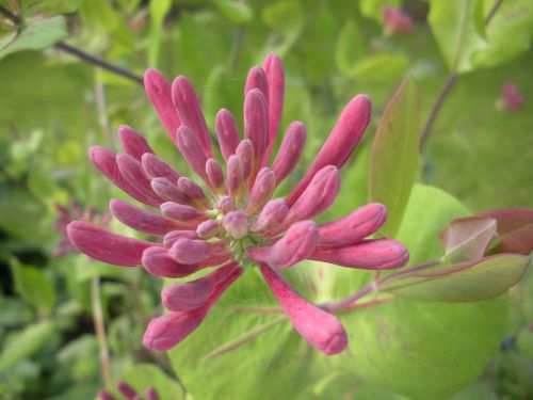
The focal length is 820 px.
the green leaf near column 396, row 155 depth from viewpoint (millimeters): 146
lens-to-point column 380, row 318 distance (millimeters): 170
measured depth of the pink petal tube near column 274, row 99 (millimeters): 147
point column 378, row 211 depth from viewpoint (millimeters): 127
deeper of point column 371, row 252 and point column 426, row 208: point column 426, row 208
the honeysuckle flower cluster near column 235, row 205 camera distance (millimeters): 143
depth of the elongated flower bud near column 338, row 142 (millimeters): 137
Distance (the green leaf near column 396, row 155, the elongated flower bud near column 338, row 142) (millimeters): 14
